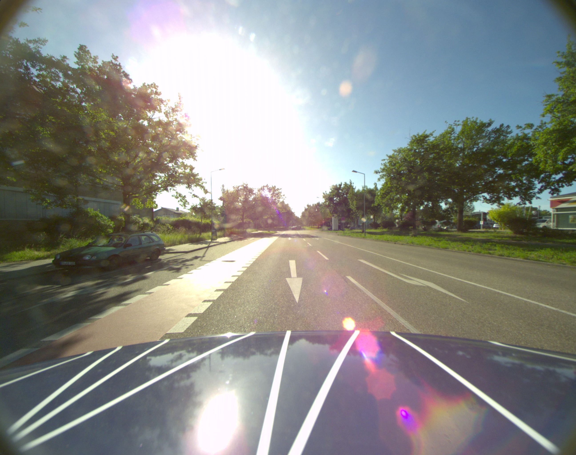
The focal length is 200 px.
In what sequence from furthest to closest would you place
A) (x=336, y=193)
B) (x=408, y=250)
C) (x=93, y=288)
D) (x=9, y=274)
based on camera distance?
(x=336, y=193) > (x=408, y=250) > (x=9, y=274) > (x=93, y=288)

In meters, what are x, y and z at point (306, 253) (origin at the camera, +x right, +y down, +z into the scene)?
(1.02, 1.38, 11.85)

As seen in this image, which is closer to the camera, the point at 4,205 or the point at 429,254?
the point at 429,254

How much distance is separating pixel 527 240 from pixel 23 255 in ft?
104

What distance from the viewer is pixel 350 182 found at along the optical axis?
131 ft

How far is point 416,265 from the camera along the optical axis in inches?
332

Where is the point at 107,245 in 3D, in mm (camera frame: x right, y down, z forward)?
(-8238, 729, 9157)

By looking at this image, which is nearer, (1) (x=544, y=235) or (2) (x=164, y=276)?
(2) (x=164, y=276)

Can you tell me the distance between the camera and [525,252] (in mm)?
10118

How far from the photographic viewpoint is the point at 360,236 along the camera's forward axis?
27.4 m

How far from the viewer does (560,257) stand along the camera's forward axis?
27.3 ft

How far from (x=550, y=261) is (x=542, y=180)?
11.9 meters

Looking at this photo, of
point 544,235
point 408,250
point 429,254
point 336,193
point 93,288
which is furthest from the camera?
point 336,193

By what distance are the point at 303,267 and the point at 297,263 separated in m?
1.04

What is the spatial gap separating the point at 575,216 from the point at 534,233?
1146 centimetres

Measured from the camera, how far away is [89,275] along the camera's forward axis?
7552mm

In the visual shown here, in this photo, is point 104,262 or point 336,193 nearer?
point 104,262

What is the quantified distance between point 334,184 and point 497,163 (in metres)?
26.9

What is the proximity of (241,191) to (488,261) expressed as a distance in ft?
149

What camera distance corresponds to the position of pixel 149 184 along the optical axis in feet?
48.9

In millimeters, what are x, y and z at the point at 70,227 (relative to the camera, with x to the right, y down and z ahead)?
(-15274, -158, 14139)

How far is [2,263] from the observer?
28.4ft

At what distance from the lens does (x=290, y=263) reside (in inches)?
349
